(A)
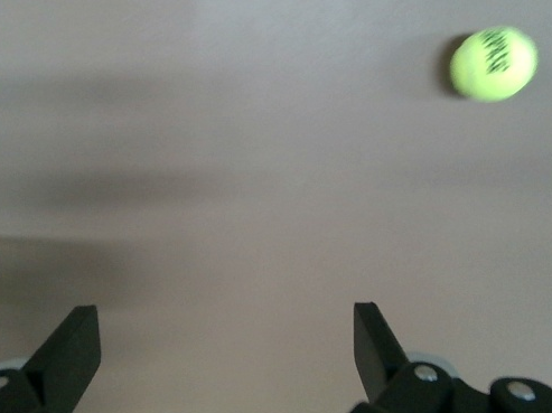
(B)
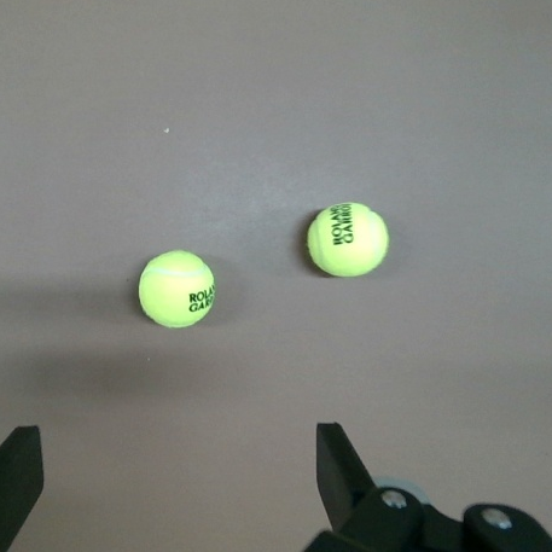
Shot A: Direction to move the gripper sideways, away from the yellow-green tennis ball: left.
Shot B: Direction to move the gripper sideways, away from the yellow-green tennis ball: right.
